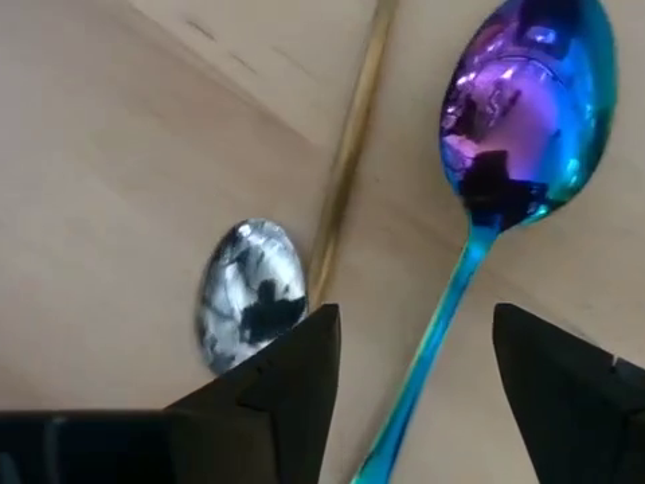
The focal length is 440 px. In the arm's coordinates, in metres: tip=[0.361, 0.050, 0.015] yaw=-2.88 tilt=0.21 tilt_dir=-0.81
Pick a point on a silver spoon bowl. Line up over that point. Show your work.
Silver spoon bowl: at (253, 288)
Going straight down, the gripper lands at: (423, 287)
Offset right in the image ≈ -0.054 m
Offset up in the image ≈ -0.001 m
Image right, in the arm's axes = (cos(yaw), sin(yaw)) = (cos(-2.88), sin(-2.88)) = (-0.966, -0.259)
Image up, in the arm's axes = (-sin(yaw), cos(yaw)) = (0.259, -0.966)
Move = offset right × image right + offset up × image up = -0.054 × (-0.966, -0.259) + (-0.001) × (0.259, -0.966) = (0.052, 0.015) m
Goal = tip + move = (0.361, 0.050) + (0.052, 0.015) = (0.413, 0.065) m
Length of the move = √(0.052² + 0.015²) = 0.054 m
Already lined up (within 0.02 m)? 0.054 ≥ 0.02, so no
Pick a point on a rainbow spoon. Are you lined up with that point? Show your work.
Rainbow spoon: at (513, 123)
Going straight down, the gripper lands at: (423, 287)
Offset right in the image ≈ 0.022 m
Offset up in the image ≈ 0.048 m
Image right, in the arm's axes = (cos(yaw), sin(yaw)) = (cos(-2.88), sin(-2.88)) = (-0.966, -0.259)
Image up, in the arm's axes = (-sin(yaw), cos(yaw)) = (0.259, -0.966)
Move = offset right × image right + offset up × image up = 0.022 × (-0.966, -0.259) + 0.048 × (0.259, -0.966) = (-0.009, -0.052) m
Goal = tip + move = (0.361, 0.050) + (-0.009, -0.052) = (0.352, -0.002) m
Length of the move = √((-0.009)² + (-0.052)²) = 0.053 m
Lined up (within 0.02 m)? 0.053 ≥ 0.02, so no
